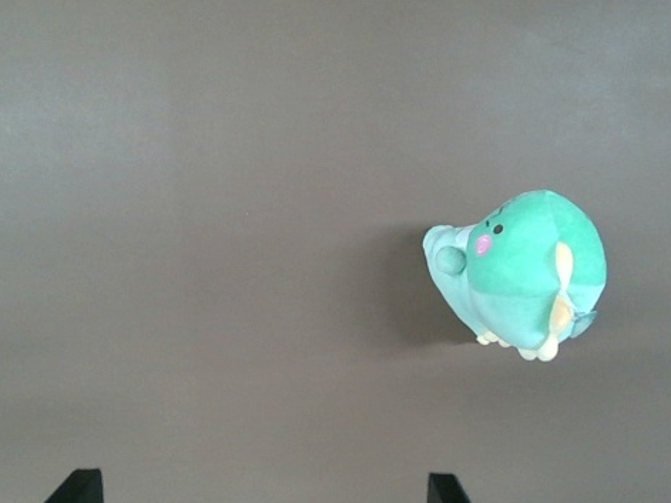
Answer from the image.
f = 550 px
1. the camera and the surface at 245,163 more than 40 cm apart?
Yep.
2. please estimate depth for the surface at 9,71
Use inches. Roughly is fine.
Approximately 21 in.
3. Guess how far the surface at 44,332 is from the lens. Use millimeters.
Approximately 570 mm.
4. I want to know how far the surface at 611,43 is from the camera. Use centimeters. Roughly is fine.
Approximately 58 cm.
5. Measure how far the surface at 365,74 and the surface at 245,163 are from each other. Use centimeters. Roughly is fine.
Approximately 15 cm.
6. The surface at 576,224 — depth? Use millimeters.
Approximately 421 mm.
